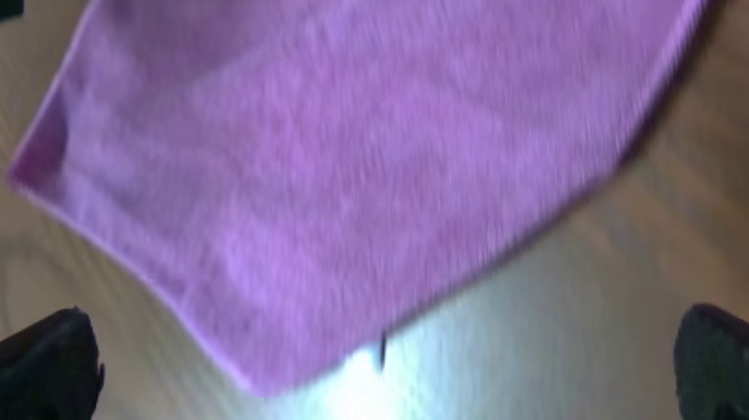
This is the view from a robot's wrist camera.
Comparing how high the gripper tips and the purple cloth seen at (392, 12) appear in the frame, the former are lower.
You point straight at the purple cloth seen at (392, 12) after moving 0.005 meters to the right and 0.016 meters up.
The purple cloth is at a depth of 0.242 meters.
